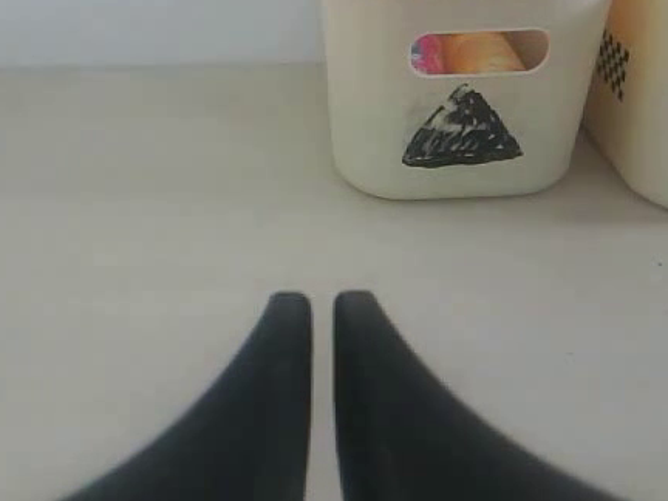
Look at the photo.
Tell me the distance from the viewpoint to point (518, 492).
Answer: 63 millimetres
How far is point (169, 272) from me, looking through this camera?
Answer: 432 millimetres
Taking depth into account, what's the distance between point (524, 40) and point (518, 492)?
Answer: 451 millimetres
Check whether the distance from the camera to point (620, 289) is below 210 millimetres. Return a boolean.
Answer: false
